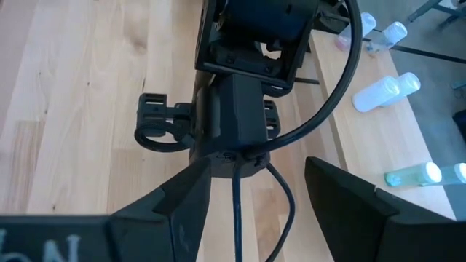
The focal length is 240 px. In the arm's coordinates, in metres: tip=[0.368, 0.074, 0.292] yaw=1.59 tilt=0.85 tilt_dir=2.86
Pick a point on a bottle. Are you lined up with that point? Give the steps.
Bottle: pixel (382, 90)
Going straight down, the gripper lands at: (177, 218)
Offset right in the picture ~ 0.257 m
Offset up in the picture ~ 0.170 m
Picture right, in the arm's axes = (cos(yaw), sin(yaw)) = (cos(1.59), sin(1.59)) = (-0.019, 1.000)
Picture up, in the arm's axes = (-sin(yaw), cos(yaw)) = (-1.000, -0.019)
Move = offset right * picture right + offset up * picture up = 0.257 * (-0.019, 1.000) + 0.170 * (-1.000, -0.019) = (-0.175, 0.254) m
Target = tip + move = (0.368, 0.074) + (-0.175, 0.254) = (0.193, 0.328) m
Length of the move = sqrt((-0.175)**2 + 0.254**2) = 0.308 m
Lined up (within 0.02 m)? 0.308 >= 0.02, so no
